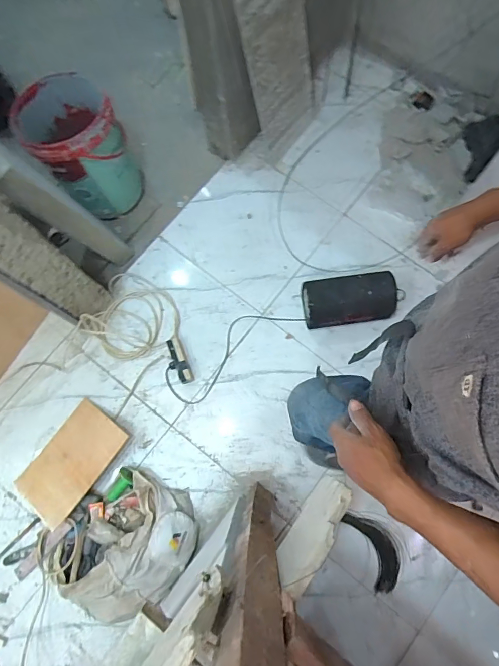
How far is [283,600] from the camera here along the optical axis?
46.5 cm

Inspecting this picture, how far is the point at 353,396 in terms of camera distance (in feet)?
2.05

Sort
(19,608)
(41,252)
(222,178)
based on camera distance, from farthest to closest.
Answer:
1. (222,178)
2. (19,608)
3. (41,252)

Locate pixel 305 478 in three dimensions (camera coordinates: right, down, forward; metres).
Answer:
(0.184, 0.474, 1.254)

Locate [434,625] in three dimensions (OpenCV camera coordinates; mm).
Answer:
(562, 889, 1137)

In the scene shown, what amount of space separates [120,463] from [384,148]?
1.45m

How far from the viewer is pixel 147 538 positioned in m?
1.16

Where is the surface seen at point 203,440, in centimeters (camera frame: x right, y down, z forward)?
(-14.9, 35.6, 128.5)

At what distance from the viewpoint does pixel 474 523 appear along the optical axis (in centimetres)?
36.0

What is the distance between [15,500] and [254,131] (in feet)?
4.86

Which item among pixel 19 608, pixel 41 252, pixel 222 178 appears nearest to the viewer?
pixel 41 252

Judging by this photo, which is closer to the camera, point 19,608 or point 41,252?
point 41,252

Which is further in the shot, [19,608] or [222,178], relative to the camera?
[222,178]

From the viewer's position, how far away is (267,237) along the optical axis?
4.775 ft

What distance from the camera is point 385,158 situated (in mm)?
1490

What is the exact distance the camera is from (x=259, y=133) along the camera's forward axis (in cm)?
147.1

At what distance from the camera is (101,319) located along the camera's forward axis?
1369mm

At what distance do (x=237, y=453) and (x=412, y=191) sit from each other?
114.1 cm

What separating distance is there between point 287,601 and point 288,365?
0.91 m

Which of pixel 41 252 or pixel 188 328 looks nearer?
pixel 41 252

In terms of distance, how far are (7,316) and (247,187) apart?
93.1cm

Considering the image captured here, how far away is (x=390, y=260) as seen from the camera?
4.469 ft

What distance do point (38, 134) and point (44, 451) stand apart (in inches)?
41.14
